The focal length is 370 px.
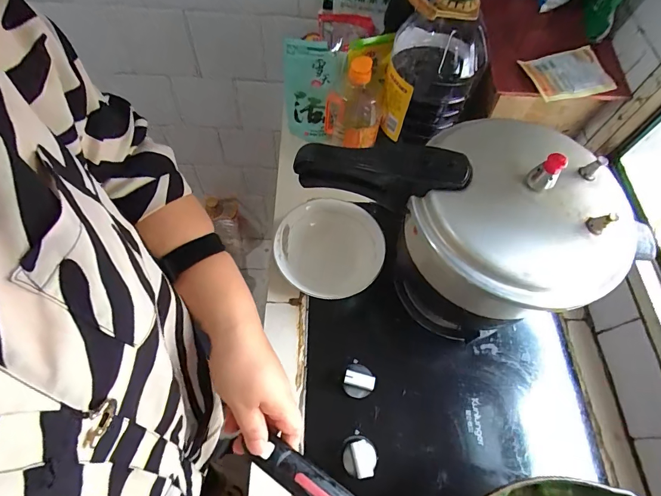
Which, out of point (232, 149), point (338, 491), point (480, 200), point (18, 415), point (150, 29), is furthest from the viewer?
point (232, 149)

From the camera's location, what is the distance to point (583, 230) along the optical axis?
37.7 cm

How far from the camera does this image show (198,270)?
0.336 m

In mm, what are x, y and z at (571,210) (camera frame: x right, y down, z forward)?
(245, -38, 377)

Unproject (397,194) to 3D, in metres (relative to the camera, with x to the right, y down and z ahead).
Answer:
(0.075, -0.061, 0.421)

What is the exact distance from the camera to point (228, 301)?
32.7cm

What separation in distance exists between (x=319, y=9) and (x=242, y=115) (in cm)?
33.1

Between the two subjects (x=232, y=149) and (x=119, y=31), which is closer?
(x=119, y=31)

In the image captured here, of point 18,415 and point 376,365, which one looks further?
point 376,365

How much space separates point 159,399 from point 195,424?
12.6cm

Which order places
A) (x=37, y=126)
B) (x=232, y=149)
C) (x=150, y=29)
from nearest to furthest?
(x=37, y=126) < (x=150, y=29) < (x=232, y=149)

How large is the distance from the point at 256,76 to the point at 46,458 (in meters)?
0.826

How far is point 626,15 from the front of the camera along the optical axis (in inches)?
22.17

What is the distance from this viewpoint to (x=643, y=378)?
0.519m

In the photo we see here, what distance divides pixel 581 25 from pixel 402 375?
0.584 m

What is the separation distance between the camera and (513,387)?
54.0 cm

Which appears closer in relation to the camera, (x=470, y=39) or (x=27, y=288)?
(x=27, y=288)

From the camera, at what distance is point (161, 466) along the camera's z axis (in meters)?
0.309

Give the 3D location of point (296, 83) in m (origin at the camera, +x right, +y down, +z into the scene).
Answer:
(-0.058, -0.283, 0.640)

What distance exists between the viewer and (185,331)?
0.342 metres

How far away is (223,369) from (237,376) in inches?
0.53

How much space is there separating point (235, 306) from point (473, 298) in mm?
274

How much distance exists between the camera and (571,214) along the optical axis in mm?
376
